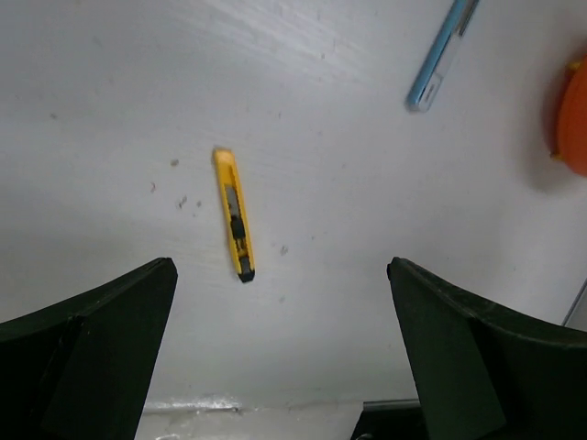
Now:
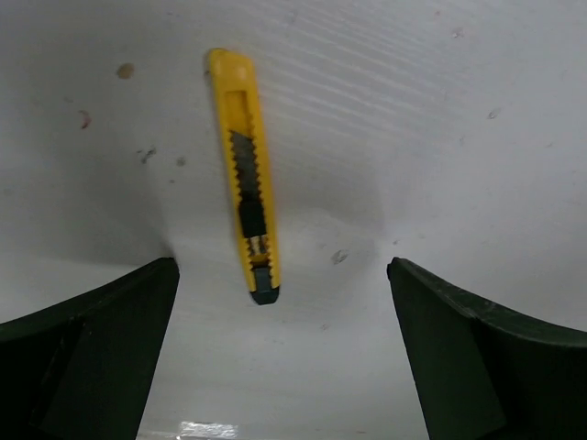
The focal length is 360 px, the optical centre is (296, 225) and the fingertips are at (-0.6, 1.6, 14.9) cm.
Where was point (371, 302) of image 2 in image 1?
[307, 276]
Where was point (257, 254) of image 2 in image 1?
[240, 250]
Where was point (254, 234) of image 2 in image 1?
[239, 237]
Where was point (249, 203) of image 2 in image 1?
[235, 221]
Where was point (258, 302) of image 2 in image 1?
[242, 280]
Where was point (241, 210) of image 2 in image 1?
[232, 225]
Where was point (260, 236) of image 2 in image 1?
[241, 239]
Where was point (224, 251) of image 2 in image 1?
[221, 252]
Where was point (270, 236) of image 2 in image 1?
[247, 238]
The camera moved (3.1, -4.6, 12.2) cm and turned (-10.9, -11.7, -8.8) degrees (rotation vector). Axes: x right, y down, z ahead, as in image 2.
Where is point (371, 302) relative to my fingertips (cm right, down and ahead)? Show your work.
In image 1: (307, 276)
Lens distortion: small
Without the rotation = (307, 276) rotated by (10.9, 11.7, 8.8) degrees = (379, 214)
Disparity in y = 214 − 302 = -88 px
Pixels from centre = 214 − 225 = -11 px
Depth = (focal length × move down − pixels from centre × move ahead) / disparity = (360 × (-4.6) − (-11) × 12.2) / (-88) = (-1656 − (-134.2)) / (-88) = -1521.8 / (-88) = 17.3 cm
Right of the camera = (x − centre x) × depth / focal length = (371 − 296) × 17.3 / 360 = 3.6 cm
Down from the camera = (y − centre y) × depth / focal length = (302 − 225) × 17.3 / 360 = 3.7 cm
Offset = (right, down, depth) − fingertips = (3.6, 3.7, 17.3) − (-0.6, 1.6, 14.9) = (4.2, 2.1, 2.4) cm
Would the fingertips close on that exact spot? no
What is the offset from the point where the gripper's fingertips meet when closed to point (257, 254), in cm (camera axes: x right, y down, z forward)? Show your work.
In image 1: (240, 250)
Lens distortion: small
Without the rotation = (240, 250) rotated by (10.9, 11.7, 8.8) degrees = (316, 178)
Disparity in y = 178 − 254 = -76 px
Pixels from centre = 178 − 225 = -47 px
Depth = (focal length × move down − pixels from centre × move ahead) / disparity = (360 × (-4.6) − (-47) × 12.2) / (-76) = (-1656 − (-573.4)) / (-76) = -1082.6 / (-76) = 14.2 cm
Right of the camera = (x − centre x) × depth / focal length = (257 − 296) × 14.2 / 360 = -1.5 cm
Down from the camera = (y − centre y) × depth / focal length = (254 − 225) × 14.2 / 360 = 1.1 cm
Offset = (right, down, depth) − fingertips = (-1.5, 1.1, 14.2) − (-0.6, 1.6, 14.9) = (-0.9, -0.5, -0.7) cm
Would the fingertips close on that exact spot? yes
